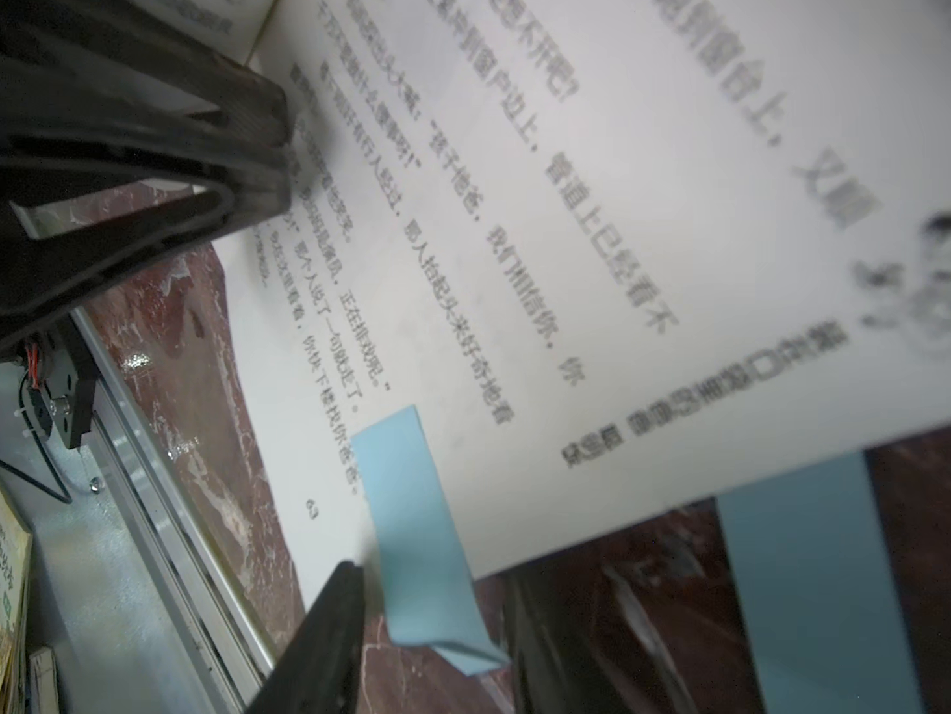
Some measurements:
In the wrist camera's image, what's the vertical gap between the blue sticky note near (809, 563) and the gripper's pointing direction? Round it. 3 cm up
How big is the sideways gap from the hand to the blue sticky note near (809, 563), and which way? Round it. 6 cm to the right
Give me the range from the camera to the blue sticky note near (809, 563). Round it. 7 cm
